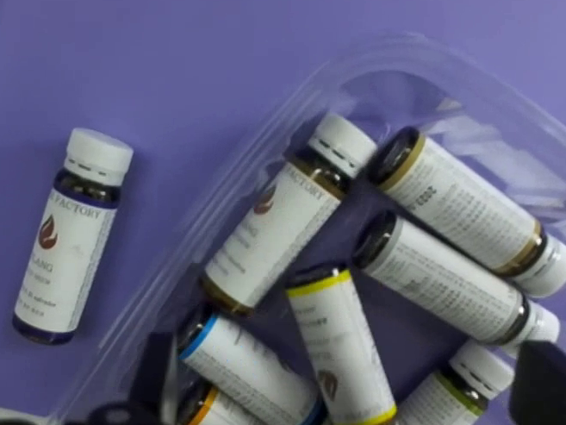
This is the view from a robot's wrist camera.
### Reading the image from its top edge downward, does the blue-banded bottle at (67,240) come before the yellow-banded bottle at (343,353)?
Yes.

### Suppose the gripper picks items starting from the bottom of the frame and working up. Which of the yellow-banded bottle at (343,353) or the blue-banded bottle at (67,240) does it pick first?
The yellow-banded bottle.

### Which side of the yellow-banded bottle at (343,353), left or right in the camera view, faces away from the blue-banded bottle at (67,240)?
Right.

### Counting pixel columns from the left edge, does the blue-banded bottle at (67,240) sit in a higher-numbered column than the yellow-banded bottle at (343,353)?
No.

